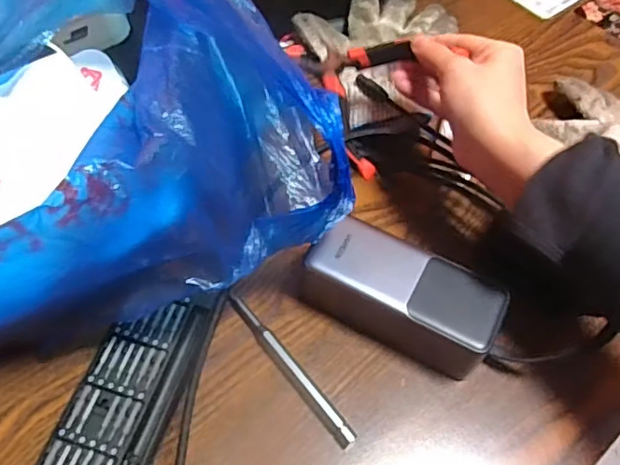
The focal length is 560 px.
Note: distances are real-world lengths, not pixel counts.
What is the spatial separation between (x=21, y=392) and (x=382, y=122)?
33.2 cm

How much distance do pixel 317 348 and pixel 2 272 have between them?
20.1 centimetres

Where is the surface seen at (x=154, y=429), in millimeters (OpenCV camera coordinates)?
(-96, 121, 346)

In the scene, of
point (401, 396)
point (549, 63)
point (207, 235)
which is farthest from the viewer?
point (549, 63)

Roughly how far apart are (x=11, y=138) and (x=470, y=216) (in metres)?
0.330

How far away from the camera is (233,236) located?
0.330m

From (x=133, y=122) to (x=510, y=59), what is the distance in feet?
0.807

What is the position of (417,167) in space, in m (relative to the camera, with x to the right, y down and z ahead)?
(0.087, -0.053, 0.460)

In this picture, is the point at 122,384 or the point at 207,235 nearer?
the point at 207,235

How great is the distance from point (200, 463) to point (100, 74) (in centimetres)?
24.8

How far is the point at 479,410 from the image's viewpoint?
0.374m

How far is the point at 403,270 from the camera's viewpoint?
1.212 feet

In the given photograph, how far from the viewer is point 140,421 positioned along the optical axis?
1.132 feet

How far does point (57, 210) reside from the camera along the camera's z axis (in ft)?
0.843

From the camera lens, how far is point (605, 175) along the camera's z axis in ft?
1.012

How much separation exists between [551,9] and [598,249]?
1.302 feet

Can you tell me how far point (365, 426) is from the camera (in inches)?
14.29

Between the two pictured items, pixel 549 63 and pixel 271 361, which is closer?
pixel 271 361

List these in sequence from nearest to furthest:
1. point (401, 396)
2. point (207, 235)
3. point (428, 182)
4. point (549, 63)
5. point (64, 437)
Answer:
point (207, 235) → point (64, 437) → point (401, 396) → point (428, 182) → point (549, 63)

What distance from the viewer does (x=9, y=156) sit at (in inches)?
12.01

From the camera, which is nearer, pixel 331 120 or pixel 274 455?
pixel 331 120

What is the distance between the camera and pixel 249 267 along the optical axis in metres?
0.338

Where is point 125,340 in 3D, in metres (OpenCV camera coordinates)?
(-0.122, 0.071, 0.370)
